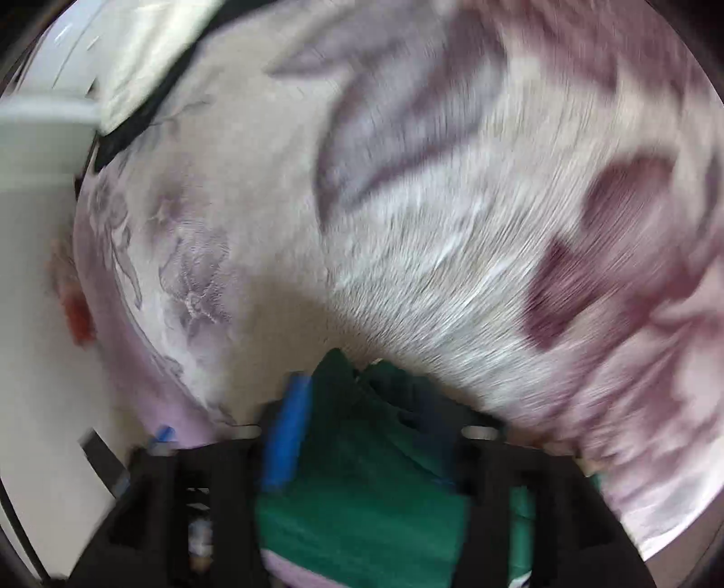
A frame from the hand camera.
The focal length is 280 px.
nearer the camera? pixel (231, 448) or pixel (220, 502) pixel (220, 502)
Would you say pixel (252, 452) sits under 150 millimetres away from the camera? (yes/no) yes
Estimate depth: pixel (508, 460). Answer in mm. 60 millimetres
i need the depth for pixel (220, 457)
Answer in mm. 63 millimetres
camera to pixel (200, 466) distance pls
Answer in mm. 59 millimetres
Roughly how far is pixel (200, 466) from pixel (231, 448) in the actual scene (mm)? 11 millimetres
